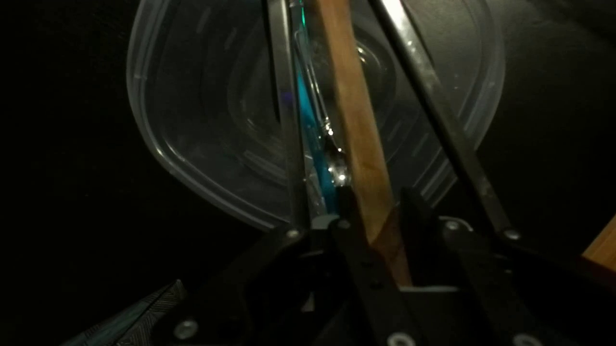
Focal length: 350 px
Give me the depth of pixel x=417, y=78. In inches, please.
I'd say 5.6 inches.

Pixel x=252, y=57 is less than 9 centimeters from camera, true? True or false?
False.

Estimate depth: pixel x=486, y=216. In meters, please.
It's roughly 0.147 meters from the lens.

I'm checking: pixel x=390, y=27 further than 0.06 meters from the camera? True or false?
True.

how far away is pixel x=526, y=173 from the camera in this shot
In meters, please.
Maybe 0.257 meters.

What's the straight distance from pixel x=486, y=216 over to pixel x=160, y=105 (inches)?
Around 6.2 inches, point to point.

